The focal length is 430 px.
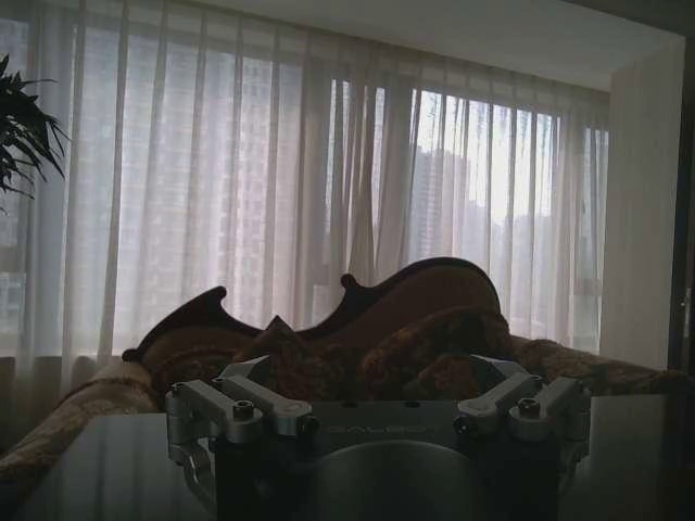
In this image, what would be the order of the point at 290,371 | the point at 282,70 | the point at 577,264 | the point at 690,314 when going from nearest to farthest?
the point at 290,371, the point at 690,314, the point at 282,70, the point at 577,264

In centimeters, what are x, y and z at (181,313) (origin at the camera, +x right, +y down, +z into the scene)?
(-65.9, 19.2, 169.7)

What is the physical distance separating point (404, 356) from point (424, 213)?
4.087 ft

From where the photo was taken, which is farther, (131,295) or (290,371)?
(131,295)

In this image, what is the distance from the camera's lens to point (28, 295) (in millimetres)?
2063

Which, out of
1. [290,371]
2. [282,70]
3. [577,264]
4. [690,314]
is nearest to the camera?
[290,371]

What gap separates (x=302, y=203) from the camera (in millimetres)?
2439

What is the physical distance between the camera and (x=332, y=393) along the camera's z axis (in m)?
1.489

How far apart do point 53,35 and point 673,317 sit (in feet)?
10.898

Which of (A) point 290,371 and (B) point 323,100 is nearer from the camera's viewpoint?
(A) point 290,371

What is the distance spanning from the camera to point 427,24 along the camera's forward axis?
2.126 m

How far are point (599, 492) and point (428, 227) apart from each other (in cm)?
234.7

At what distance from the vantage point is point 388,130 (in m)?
2.610

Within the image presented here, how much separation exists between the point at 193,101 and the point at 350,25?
917 millimetres

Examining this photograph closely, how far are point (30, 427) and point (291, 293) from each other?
1.427m

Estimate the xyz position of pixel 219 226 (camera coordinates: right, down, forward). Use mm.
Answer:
(-691, -209, 2312)

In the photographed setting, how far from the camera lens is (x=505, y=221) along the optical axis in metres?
2.845

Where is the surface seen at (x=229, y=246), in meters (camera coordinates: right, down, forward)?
(-0.642, -0.098, 2.328)

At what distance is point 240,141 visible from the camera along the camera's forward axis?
233.8 cm

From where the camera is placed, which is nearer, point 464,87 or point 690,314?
point 690,314

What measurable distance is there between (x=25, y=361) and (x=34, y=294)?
0.331 meters

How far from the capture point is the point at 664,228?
2.115m

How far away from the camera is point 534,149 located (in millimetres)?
2918
